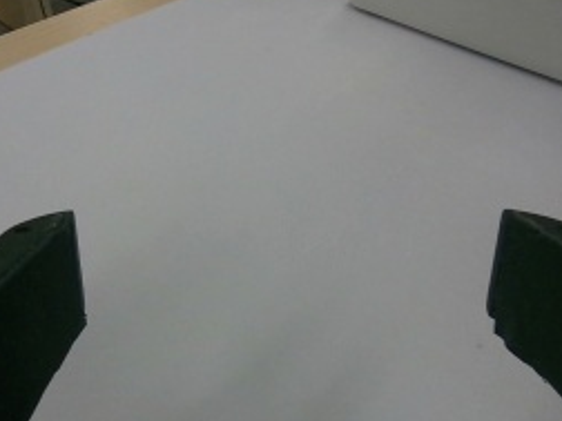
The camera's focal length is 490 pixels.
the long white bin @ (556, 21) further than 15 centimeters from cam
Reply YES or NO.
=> YES
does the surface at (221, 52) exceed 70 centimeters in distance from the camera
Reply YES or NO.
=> NO
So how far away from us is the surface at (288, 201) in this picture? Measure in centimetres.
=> I'd estimate 26.8 centimeters.
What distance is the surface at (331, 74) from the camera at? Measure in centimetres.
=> It's 36.2 centimeters away.
